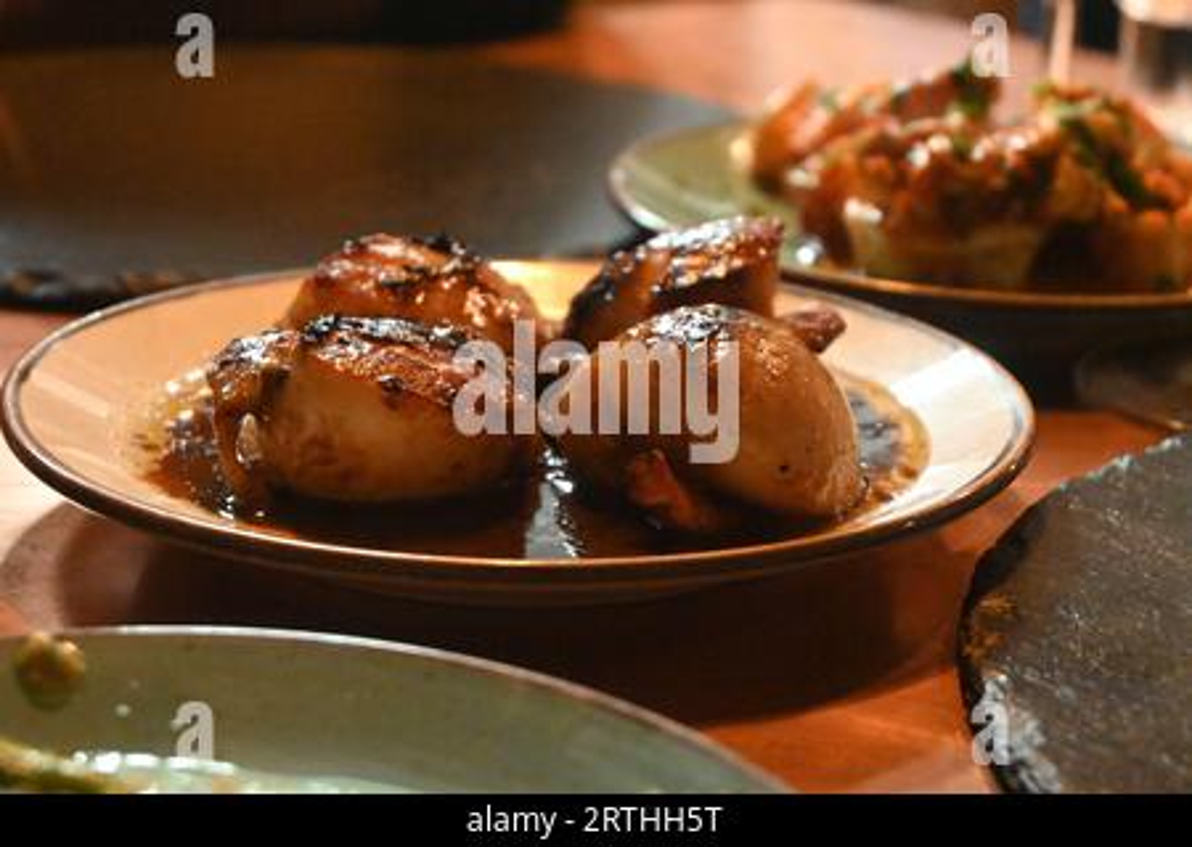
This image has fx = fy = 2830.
the glazed scallop at pixel (350, 414) end-to-end length: 5.2 cm.
